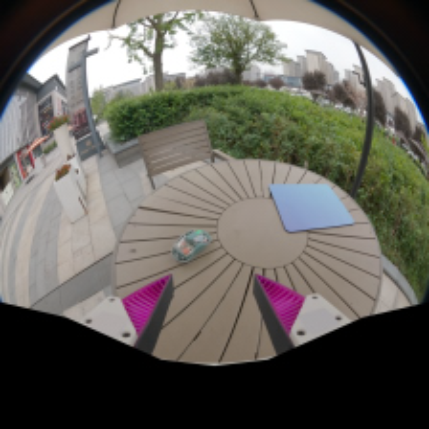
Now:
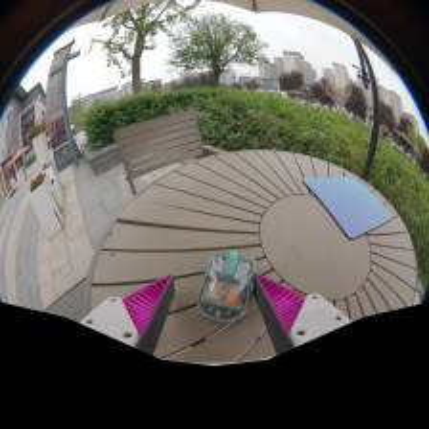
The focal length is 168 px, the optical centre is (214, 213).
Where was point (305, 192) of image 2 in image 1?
[266, 195]
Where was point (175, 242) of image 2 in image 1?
[170, 221]
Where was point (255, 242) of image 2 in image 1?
[213, 224]
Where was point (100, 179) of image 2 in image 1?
[123, 170]
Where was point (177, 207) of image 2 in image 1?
[175, 201]
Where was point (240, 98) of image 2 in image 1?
[257, 100]
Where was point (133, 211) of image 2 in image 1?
[149, 202]
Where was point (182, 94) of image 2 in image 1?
[204, 93]
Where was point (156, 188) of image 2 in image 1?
[165, 188]
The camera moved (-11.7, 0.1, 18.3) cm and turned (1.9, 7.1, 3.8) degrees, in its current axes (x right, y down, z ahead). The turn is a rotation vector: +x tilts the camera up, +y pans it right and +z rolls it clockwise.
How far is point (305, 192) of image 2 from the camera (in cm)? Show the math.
Match in image 1: (266, 195)
Lens distortion: too large to triangulate
Estimated depth ≈ 35.0 cm
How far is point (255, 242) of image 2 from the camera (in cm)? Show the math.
Match in image 1: (213, 224)
Lens distortion: small
With the camera's turn undone = (213, 224) rotated by (-1.9, -7.1, -3.8) degrees = (193, 230)
Parallax in x = 193 - 255 = -62 px
Pixels from centre = 193 - 214 = -21 px
Depth = (focal length * move right - pixels from centre * move ahead) / parallax = (168 * (-11.7) - (-21) * 18.3) / (-62) = (-1965.6 - (-384.3)) / (-62) = -1581.3 / (-62) = 25.5 cm
